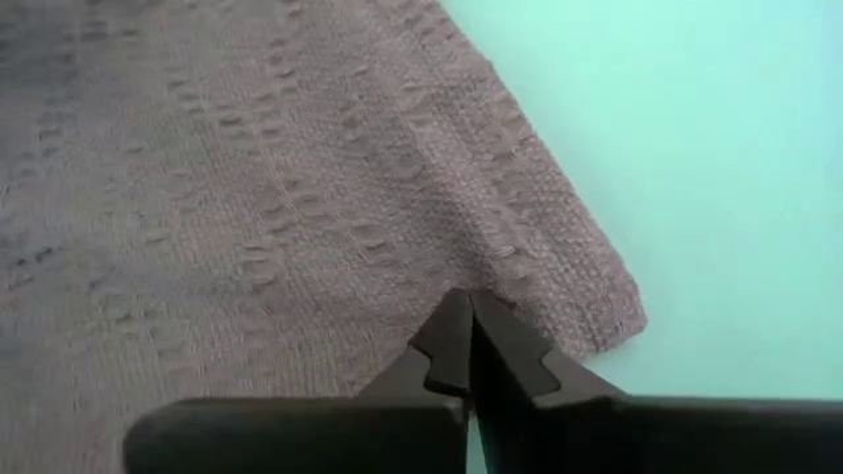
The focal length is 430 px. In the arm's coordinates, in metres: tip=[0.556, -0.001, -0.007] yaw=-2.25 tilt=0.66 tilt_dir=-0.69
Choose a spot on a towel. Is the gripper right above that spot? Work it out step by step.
Towel: pixel (262, 198)
Going straight down, the gripper lands at: (463, 310)
Error right in the picture: about -0.053 m
Error up in the picture: about 0.028 m
Picture right, in the arm's axes = (cos(yaw), sin(yaw)) = (cos(-2.25), sin(-2.25)) = (-0.628, -0.778)
Picture up, in the arm's axes = (-sin(yaw), cos(yaw)) = (0.778, -0.628)
Move = error right * picture right + error up * picture up = -0.053 * (-0.628, -0.778) + 0.028 * (0.778, -0.628) = (0.055, 0.024) m
Goal = tip + move = (0.556, -0.001) + (0.055, 0.024) = (0.611, 0.023) m
Length of the move = sqrt(0.055^2 + 0.024^2) = 0.060 m
Lined up (within 0.02 m)? 0.060 >= 0.02, so no
